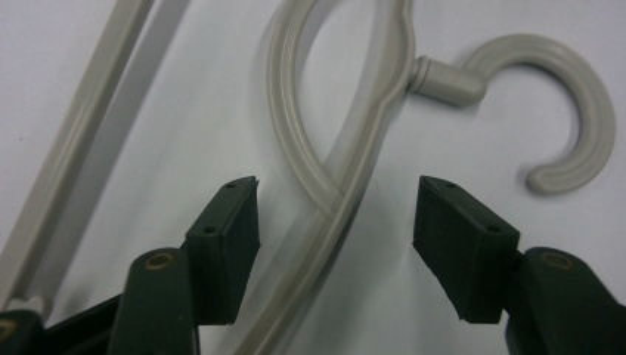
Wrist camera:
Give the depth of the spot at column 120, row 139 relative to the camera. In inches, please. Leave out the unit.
5
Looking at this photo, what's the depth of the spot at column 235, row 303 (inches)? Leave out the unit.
3
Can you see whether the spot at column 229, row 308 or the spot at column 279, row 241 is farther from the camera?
spot at column 279, row 241
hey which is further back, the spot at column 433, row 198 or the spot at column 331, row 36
spot at column 331, row 36
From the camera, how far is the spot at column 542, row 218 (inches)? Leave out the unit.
5
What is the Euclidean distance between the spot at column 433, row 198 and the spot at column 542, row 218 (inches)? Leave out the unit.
3
